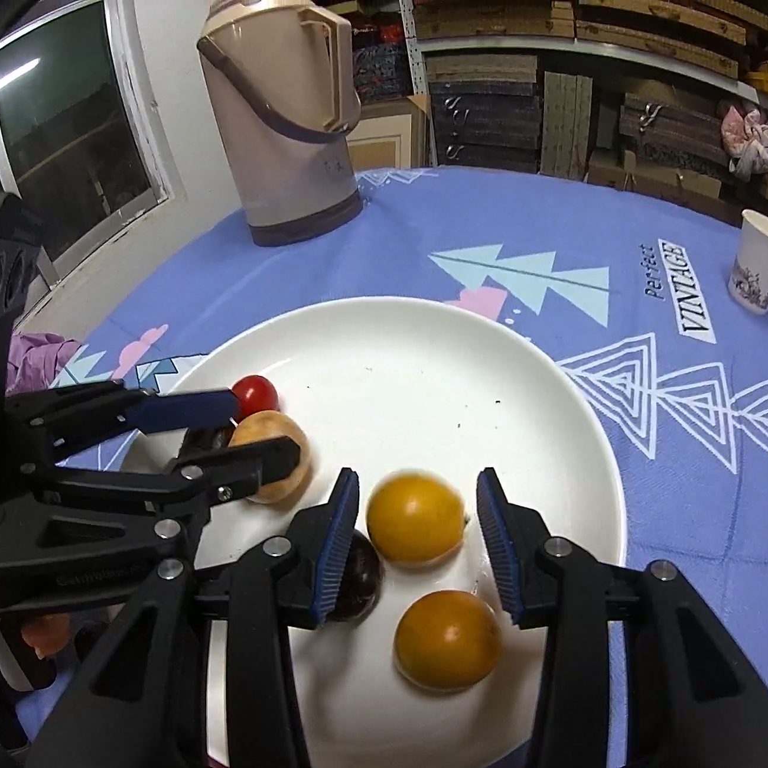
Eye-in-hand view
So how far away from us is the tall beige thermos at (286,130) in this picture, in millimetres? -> Approximately 287 millimetres.
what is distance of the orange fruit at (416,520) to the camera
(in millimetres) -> Approximately 121 millimetres.
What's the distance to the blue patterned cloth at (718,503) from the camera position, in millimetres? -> Approximately 139 millimetres.
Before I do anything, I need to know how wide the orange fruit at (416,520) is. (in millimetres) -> Approximately 38 millimetres.
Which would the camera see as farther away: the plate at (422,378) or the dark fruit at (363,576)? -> The plate.
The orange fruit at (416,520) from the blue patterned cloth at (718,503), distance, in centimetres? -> Approximately 16.6 centimetres.
